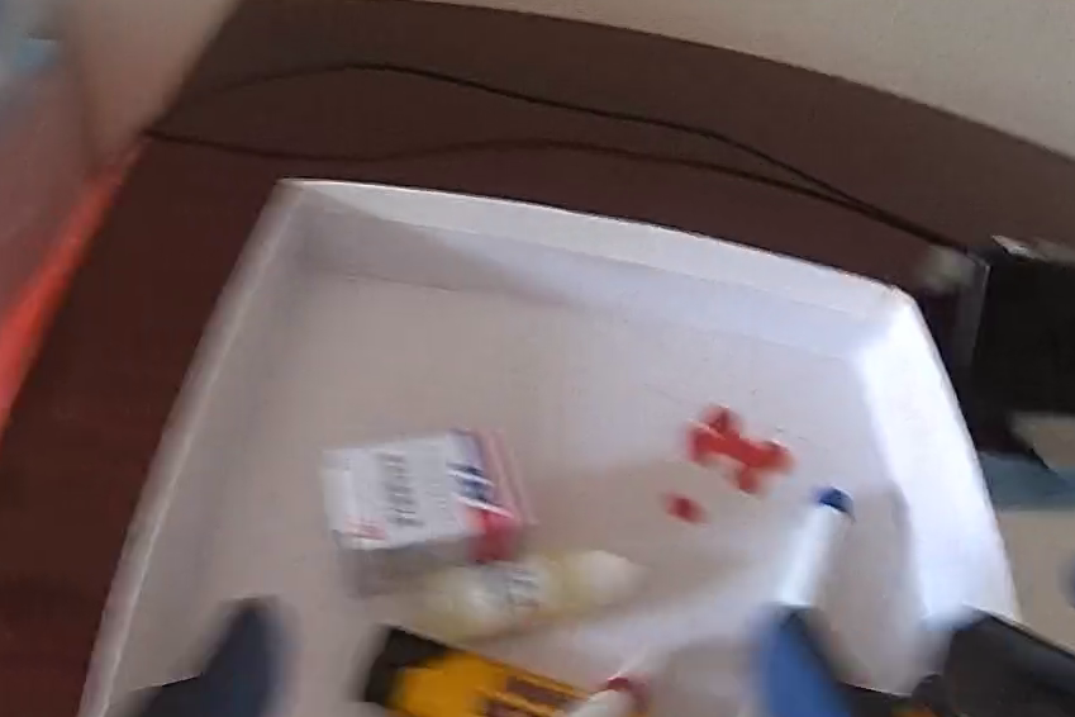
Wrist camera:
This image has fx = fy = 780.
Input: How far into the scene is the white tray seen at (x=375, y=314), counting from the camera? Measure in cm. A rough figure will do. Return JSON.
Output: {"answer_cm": 29}
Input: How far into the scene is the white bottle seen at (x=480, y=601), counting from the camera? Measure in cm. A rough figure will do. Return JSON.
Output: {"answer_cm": 20}
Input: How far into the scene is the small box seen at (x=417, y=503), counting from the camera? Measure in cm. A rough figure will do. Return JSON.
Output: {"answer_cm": 20}
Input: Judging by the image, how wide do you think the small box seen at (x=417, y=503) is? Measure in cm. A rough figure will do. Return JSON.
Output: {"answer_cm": 4}
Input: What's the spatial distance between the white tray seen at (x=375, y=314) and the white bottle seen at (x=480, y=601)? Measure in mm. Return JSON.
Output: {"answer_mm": 128}
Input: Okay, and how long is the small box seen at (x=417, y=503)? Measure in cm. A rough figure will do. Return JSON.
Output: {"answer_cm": 5}
